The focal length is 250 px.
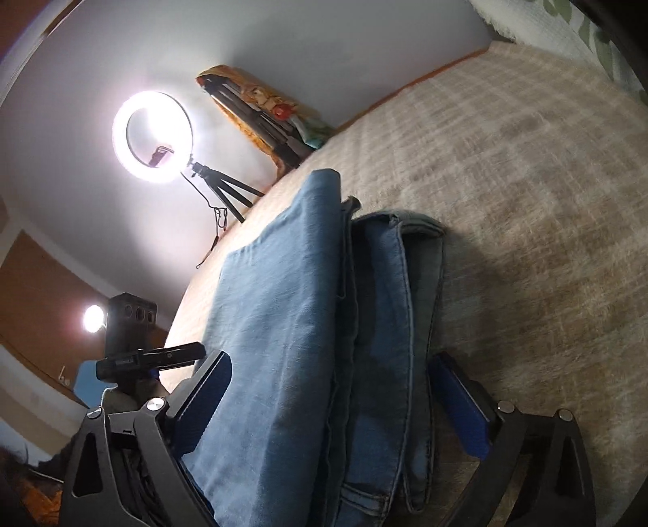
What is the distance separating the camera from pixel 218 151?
0.55 meters

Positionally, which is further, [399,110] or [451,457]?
[399,110]

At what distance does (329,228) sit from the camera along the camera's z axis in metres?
0.13

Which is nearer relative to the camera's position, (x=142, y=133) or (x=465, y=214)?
(x=465, y=214)

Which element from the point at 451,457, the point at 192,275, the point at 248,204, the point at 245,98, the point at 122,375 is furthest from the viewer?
the point at 192,275

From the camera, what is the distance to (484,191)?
0.440ft

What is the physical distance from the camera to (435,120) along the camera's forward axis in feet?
0.71

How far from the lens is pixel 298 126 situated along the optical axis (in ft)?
1.42

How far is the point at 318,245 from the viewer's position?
12.9 cm

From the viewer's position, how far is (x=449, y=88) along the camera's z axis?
230 millimetres

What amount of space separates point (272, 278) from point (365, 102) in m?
0.46

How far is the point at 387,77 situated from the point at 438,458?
0.56m

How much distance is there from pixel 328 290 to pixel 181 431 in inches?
3.48

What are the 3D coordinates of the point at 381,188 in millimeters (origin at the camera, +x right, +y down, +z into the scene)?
(57, -88, 226)

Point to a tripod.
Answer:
[214, 181]

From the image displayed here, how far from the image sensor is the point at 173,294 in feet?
3.34

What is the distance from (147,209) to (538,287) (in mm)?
896

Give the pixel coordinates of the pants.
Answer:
[292, 324]

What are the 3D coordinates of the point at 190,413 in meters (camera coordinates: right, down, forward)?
(-0.046, 0.046, 0.069)
